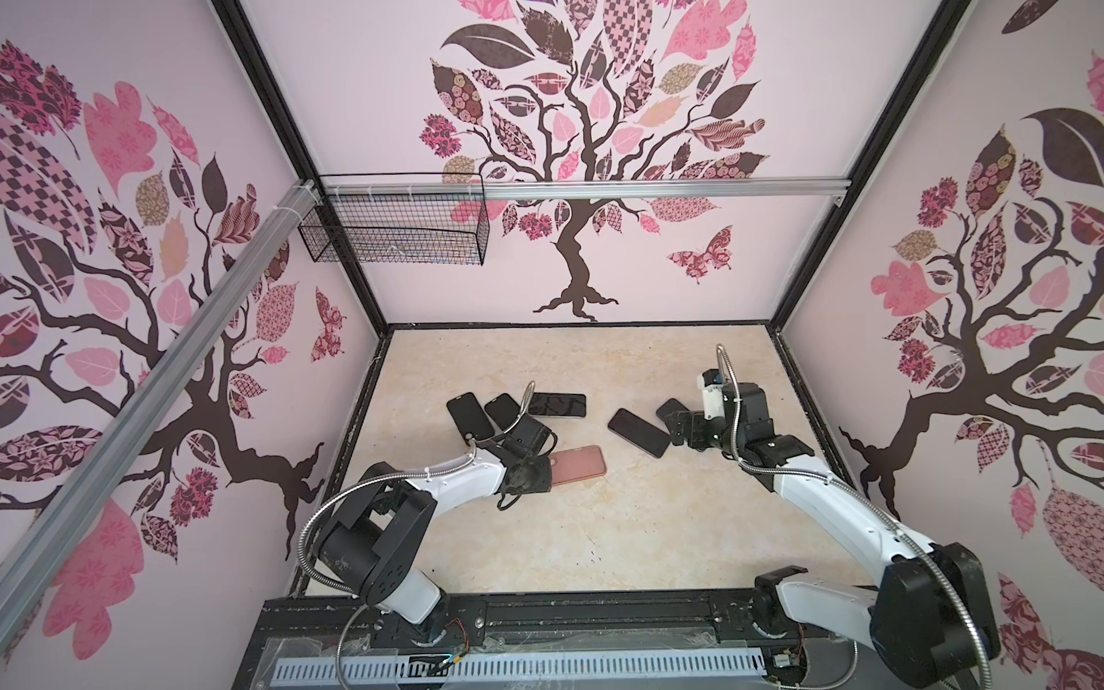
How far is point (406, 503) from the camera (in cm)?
46.1
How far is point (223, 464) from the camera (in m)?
0.693
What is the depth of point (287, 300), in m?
0.852
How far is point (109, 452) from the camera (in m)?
0.492
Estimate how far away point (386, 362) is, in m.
1.154
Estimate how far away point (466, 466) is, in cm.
57.7
